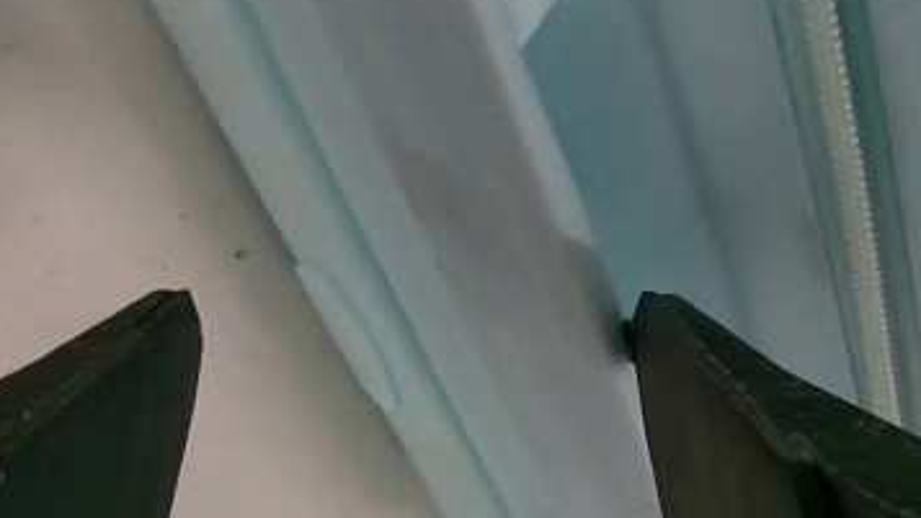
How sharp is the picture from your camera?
Rather soft and blurry
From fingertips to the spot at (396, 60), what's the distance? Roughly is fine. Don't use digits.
four centimetres
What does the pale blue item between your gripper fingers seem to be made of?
It seems to be made of a thin, flexible sheet material, such as fabric or soft plastic.
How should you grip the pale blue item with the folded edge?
Gently, without snagging or tearing it
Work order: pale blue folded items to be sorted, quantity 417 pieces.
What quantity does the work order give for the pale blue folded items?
417 pieces
